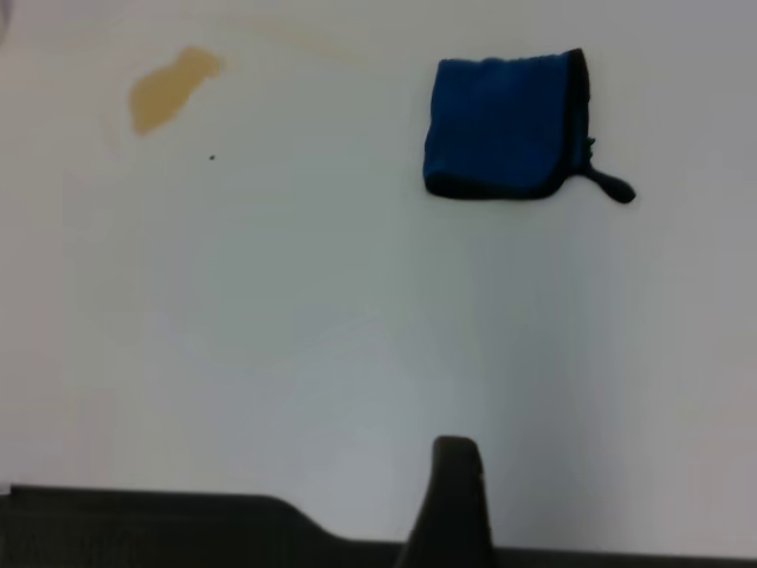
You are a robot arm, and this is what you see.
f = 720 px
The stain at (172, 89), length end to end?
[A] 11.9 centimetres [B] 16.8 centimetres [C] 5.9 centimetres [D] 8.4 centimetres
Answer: [D]
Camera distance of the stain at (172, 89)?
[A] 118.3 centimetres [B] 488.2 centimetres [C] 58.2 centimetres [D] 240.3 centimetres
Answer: [C]
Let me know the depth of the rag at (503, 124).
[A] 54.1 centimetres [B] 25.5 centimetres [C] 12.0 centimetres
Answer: [A]
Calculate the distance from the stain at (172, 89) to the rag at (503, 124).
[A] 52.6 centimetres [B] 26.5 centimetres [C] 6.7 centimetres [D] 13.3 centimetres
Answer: [B]
